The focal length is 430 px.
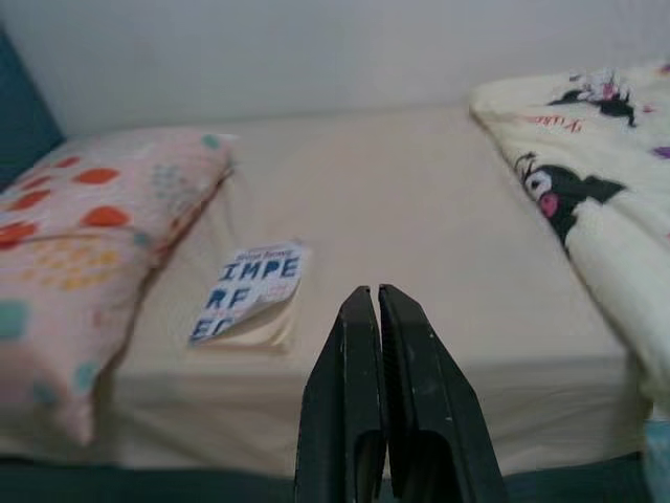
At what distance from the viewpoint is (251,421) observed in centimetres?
56.5

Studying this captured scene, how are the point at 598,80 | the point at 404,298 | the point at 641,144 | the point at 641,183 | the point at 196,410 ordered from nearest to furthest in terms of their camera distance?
the point at 404,298
the point at 196,410
the point at 641,183
the point at 641,144
the point at 598,80

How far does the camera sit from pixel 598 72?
999 millimetres

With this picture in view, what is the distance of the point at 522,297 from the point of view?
0.568m

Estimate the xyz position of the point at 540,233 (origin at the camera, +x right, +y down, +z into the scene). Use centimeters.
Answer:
(32.1, -2.2, 66.4)

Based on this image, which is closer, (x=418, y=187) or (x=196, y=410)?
(x=196, y=410)

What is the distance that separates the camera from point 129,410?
56.6 cm

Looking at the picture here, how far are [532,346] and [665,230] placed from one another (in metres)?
0.251

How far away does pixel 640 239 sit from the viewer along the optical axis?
21.80 inches

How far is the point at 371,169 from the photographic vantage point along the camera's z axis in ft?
2.928

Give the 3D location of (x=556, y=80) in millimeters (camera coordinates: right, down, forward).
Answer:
(524, -398, 1001)

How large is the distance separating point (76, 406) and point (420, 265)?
47.6 cm

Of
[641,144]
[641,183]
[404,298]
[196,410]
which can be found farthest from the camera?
[641,144]

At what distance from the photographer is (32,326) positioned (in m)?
0.477

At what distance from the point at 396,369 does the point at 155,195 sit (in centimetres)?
67.6

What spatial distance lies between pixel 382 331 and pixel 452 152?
878 millimetres

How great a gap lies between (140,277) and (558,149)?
754 mm

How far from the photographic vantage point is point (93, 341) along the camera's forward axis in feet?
1.659

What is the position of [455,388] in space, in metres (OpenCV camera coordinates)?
(0.021, 0.025, 0.075)

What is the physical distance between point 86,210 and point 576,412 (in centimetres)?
70.6

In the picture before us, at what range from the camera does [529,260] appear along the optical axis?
619mm

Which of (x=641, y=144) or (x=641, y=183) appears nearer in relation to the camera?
(x=641, y=183)

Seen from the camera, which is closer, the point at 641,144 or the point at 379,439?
the point at 379,439
